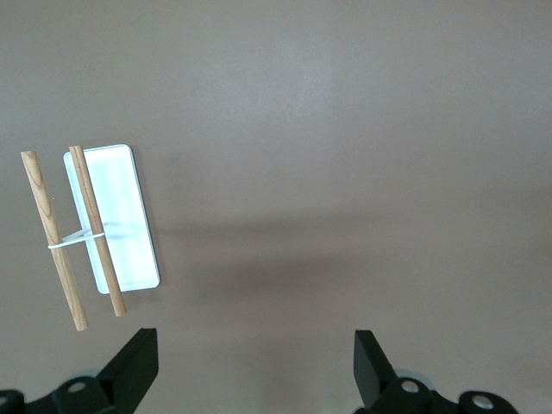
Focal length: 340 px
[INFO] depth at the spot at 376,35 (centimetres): 48.0
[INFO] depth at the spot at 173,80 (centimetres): 49.5
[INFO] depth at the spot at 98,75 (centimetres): 49.3
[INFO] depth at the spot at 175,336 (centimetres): 59.0
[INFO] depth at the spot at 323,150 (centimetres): 51.7
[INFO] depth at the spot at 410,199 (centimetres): 53.3
